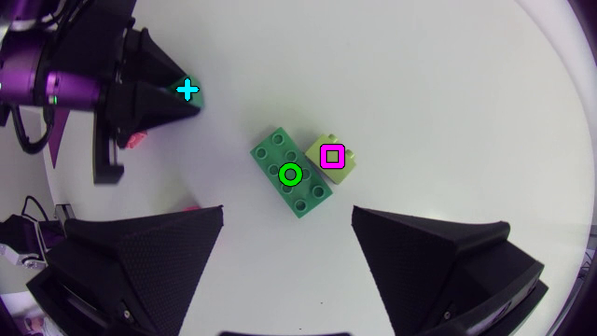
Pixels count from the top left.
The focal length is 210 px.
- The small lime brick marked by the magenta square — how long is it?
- 1.2 inches
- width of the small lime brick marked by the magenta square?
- 0.8 inches
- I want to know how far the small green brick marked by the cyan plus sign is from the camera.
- 7.0 inches
